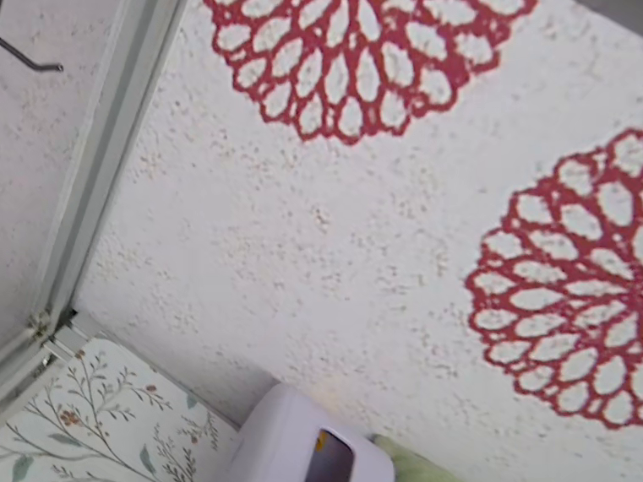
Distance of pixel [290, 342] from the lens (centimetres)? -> 51.2cm
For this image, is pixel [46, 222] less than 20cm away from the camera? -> no
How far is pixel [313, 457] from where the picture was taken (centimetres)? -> 40.2cm
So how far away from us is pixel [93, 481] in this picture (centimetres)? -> 39.7cm
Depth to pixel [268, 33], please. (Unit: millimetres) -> 433mm
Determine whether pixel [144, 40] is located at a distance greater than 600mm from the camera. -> no
